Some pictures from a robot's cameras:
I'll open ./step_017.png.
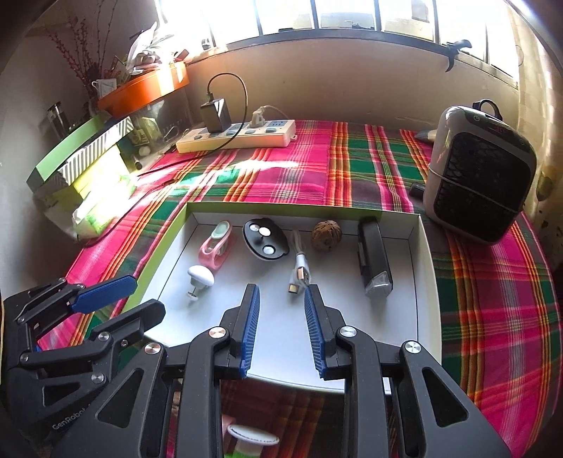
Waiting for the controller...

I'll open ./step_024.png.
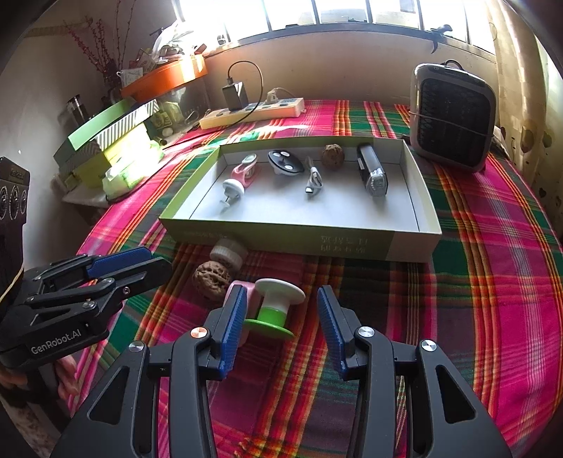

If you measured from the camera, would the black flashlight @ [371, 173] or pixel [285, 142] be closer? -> black flashlight @ [371, 173]
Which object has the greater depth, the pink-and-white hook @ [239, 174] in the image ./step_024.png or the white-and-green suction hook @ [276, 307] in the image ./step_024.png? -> pink-and-white hook
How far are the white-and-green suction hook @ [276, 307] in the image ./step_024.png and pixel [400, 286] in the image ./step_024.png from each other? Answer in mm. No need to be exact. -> 90
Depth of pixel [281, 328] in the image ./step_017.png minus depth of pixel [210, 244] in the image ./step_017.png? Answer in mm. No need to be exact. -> -44
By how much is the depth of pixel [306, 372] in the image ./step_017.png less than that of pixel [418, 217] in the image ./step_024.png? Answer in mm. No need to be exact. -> 32
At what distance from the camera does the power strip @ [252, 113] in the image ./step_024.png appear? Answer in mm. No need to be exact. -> 410
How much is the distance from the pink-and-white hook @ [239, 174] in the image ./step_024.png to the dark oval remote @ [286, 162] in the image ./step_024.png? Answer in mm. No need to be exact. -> 54
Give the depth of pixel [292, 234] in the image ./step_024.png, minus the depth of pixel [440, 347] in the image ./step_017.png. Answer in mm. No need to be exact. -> 59
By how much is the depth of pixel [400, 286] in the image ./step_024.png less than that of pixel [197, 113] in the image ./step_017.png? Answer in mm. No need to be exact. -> 392
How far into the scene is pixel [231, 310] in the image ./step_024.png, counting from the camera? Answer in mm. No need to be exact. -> 94
